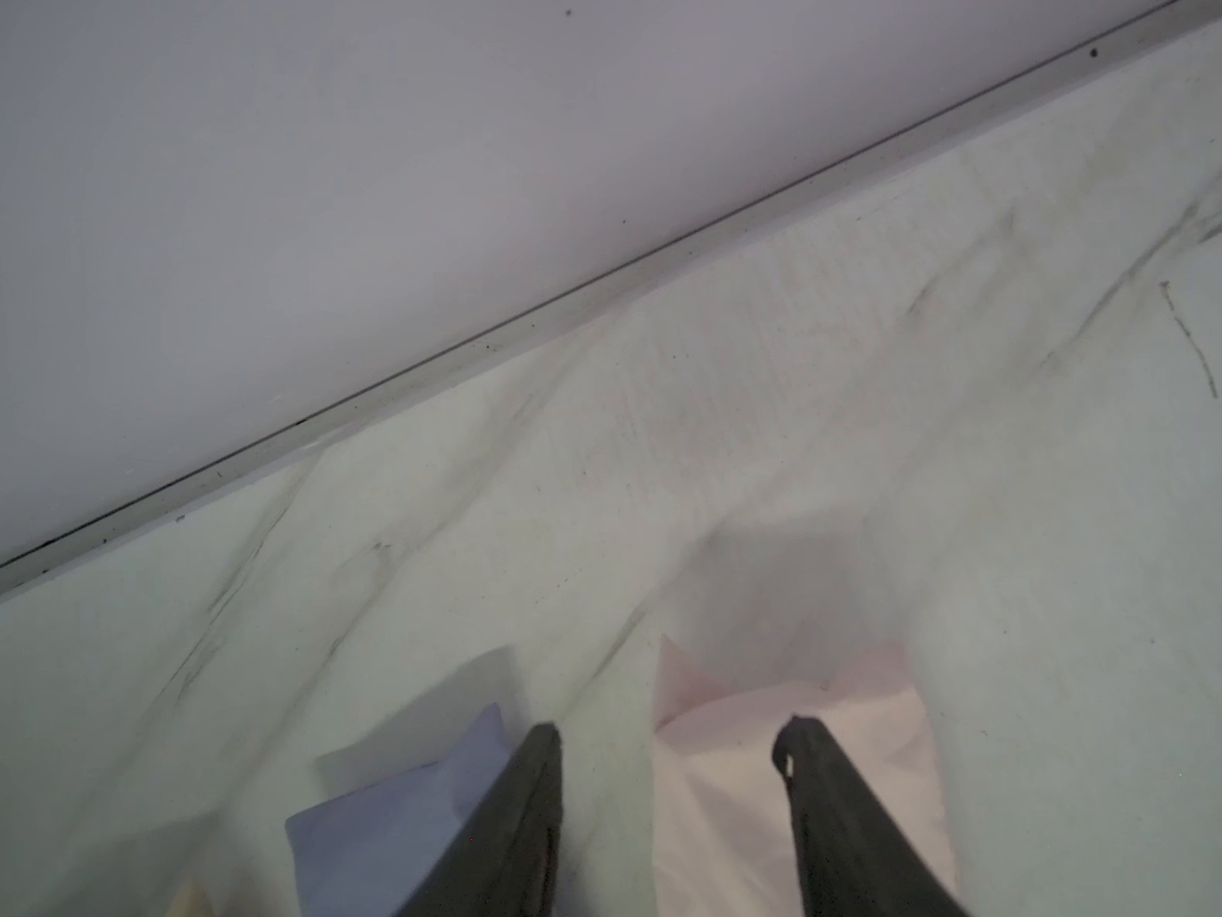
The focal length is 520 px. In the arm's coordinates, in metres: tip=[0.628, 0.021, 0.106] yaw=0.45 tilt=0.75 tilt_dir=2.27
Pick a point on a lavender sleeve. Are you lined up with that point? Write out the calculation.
Lavender sleeve: pixel (406, 811)
Spot straight below the gripper: (730, 688)
Error right in the picture: about -0.097 m
Error up in the picture: about -0.033 m
Picture right, in the arm's axes = (cos(yaw), sin(yaw)) = (cos(0.45), sin(0.45)) = (0.900, 0.435)
Picture up, in the arm's axes = (-sin(yaw), cos(yaw)) = (-0.435, 0.900)
Move = error right * picture right + error up * picture up = -0.097 * (0.900, 0.435) + (-0.033) * (-0.435, 0.900) = (-0.073, -0.072) m
Target = tip + move = (0.628, 0.021) + (-0.073, -0.072) = (0.555, -0.051) m
Distance to move = sqrt((-0.073)^2 + (-0.072)^2) = 0.103 m
Lined up (within 0.02 m)? 0.103 >= 0.02, so no
